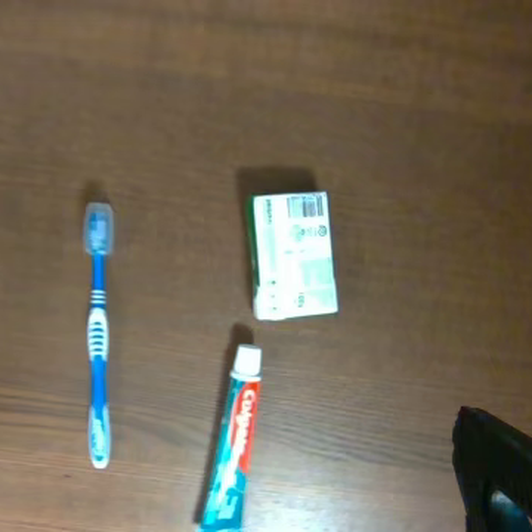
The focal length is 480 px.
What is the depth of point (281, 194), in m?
0.36
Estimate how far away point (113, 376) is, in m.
0.35
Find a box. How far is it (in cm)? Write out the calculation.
Position in the image: (287, 216)
Edge pixels: (287, 194), (297, 317)
Size in the image = √((297 - 287)² + (317 - 194)²) = 123 px
Real size ≈ 8.5 cm
Distance from the camera = focal length × real size / size in the image = 480 × 8.5 / 123 = 33.2 cm
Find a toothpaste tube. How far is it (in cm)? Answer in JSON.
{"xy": [228, 475], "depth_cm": 34.0}
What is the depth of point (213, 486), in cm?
34.4
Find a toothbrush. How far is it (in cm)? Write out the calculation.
Position in the image: (101, 228)
Edge pixels: (99, 203), (99, 467)
Size in the image = 467 - 203 = 264 px
Real size ≈ 19.1 cm
Distance from the camera = focal length × real size / size in the image = 480 × 19.1 / 264 = 34.7 cm
